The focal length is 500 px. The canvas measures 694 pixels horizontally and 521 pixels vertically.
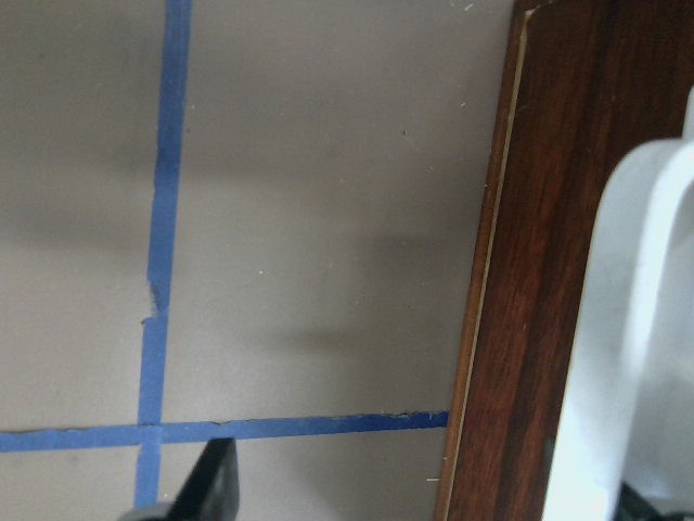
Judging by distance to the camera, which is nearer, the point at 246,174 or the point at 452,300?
the point at 246,174

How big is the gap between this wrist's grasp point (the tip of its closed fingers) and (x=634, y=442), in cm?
8.1

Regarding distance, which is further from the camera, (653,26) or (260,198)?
(260,198)

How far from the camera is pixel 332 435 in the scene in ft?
0.868

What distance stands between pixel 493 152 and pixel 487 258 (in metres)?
0.057

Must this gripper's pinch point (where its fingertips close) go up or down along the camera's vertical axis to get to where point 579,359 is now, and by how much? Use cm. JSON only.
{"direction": "up", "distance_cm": 3.1}

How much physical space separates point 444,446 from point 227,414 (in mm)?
129

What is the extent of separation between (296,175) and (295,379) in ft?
0.329

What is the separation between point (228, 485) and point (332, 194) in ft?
0.476

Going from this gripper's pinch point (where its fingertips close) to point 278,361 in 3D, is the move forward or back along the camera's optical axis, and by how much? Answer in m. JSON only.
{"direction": "forward", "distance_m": 0.086}

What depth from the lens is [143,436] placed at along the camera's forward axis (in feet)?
0.748

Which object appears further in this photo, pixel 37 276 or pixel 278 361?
pixel 278 361

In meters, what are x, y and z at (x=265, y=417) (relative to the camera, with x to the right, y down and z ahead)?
(-0.041, 0.076, 0.249)

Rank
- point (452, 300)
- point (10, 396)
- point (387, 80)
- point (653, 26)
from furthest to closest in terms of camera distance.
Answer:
point (452, 300) > point (387, 80) > point (10, 396) > point (653, 26)

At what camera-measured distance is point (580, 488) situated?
0.122 m

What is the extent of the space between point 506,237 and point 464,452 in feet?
0.386

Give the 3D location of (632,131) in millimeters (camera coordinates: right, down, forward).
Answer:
(108, -50, 191)

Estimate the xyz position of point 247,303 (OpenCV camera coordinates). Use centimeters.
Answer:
(-4.7, 1.9, 23.6)

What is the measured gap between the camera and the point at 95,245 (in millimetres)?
208

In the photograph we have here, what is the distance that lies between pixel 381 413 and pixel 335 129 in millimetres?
150

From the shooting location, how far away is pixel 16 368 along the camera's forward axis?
0.205 meters

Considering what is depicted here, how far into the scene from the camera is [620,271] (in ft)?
0.445

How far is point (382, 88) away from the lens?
243 millimetres

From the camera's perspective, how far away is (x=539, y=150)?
23.7cm

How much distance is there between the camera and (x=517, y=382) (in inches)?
9.40

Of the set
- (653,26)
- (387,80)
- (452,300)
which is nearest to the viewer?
(653,26)

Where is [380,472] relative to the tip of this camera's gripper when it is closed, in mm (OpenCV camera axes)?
(5, 59, 119)
